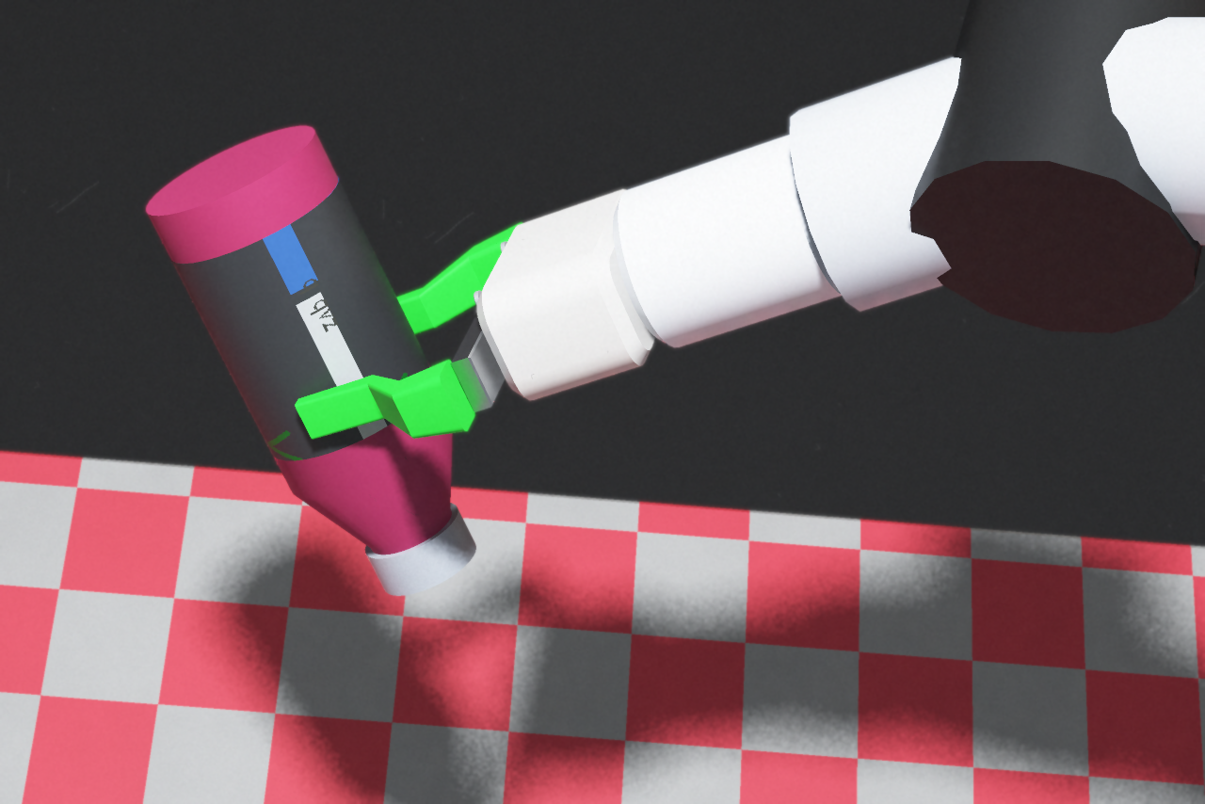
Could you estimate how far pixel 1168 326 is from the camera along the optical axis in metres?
2.151

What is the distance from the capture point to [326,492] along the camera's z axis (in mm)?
752

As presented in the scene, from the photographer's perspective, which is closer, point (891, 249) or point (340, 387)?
point (891, 249)

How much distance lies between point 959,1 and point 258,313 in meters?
1.653

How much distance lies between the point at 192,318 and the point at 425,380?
56.30 inches

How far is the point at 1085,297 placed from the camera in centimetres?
68.5

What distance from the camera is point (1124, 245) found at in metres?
0.661

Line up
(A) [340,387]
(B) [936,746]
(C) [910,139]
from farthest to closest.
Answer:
(B) [936,746]
(A) [340,387]
(C) [910,139]

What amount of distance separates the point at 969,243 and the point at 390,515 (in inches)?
7.39

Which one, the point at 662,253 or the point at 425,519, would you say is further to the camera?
the point at 425,519

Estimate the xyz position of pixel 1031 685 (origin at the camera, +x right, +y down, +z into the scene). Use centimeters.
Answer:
(16.6, 11.0, 103.3)

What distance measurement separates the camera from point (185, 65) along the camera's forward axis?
87.41 inches

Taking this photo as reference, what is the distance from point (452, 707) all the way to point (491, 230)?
1173 mm

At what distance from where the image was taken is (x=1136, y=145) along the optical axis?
2.117ft

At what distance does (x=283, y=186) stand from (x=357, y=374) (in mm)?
56

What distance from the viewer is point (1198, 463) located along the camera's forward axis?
209.1 centimetres

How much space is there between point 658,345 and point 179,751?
1.147 m

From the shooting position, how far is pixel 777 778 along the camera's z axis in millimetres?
1008

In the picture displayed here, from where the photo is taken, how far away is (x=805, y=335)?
83.75 inches

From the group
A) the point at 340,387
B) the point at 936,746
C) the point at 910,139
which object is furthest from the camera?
the point at 936,746

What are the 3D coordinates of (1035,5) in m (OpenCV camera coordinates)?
(0.109, -0.100, 0.671)

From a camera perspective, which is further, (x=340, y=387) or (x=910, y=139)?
(x=340, y=387)

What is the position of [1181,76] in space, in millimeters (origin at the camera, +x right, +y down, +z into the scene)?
(138, -78, 638)
